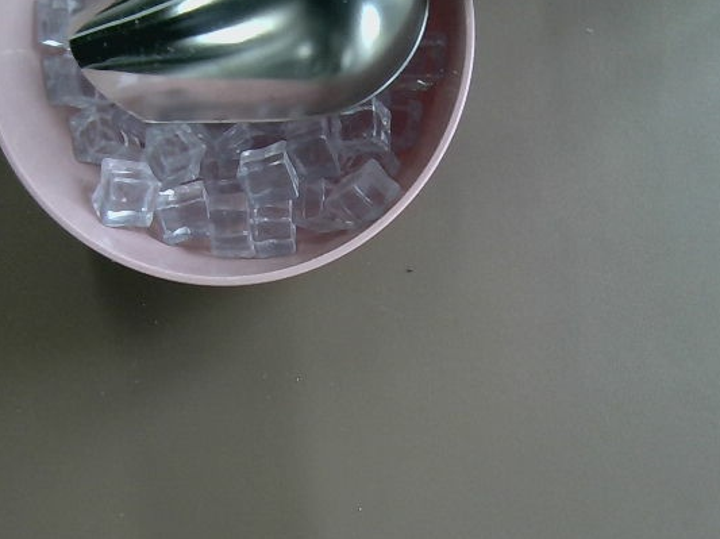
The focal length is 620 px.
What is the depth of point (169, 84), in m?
0.257
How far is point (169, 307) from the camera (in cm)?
34.5
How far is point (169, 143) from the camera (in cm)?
28.1
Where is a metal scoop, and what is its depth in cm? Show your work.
Pixel: (174, 56)
Edges: (74, 56), (409, 56)
Apparent span = 409 - 74 = 335 px
Actual span ≈ 14.0 cm
Depth = focal length × actual span / apparent span = 620 × 14.0 / 335 = 25.9 cm
